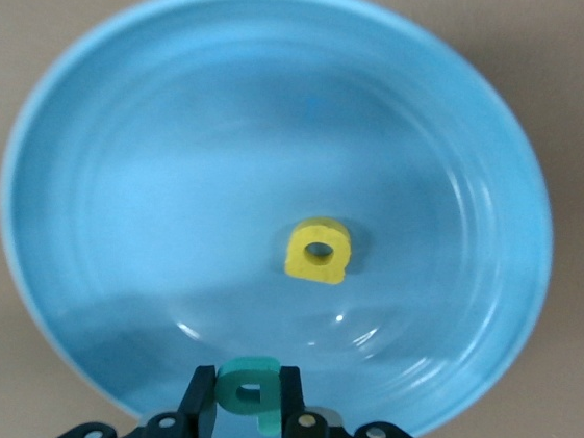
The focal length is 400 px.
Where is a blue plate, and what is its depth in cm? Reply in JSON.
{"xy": [196, 190], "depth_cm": 15.6}
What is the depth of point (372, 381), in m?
0.18
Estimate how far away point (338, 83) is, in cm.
13.0
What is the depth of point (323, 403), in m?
0.19
